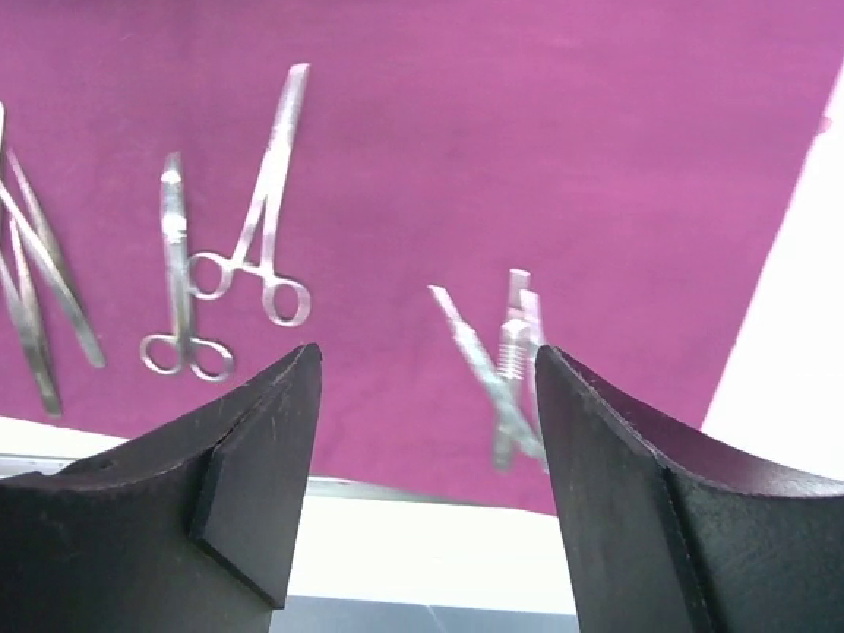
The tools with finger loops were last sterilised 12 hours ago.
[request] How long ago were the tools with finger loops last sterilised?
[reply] 12 hours ago.
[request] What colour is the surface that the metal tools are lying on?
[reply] It is a purple-magenta colour.
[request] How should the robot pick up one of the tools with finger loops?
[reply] Grip it gently around the shank near the finger loops, keeping clear of the tip and the neighbouring tools.
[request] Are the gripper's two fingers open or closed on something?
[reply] The gripper's fingers are open, with a gap between them.
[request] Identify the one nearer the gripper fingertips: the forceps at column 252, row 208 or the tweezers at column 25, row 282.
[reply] the forceps
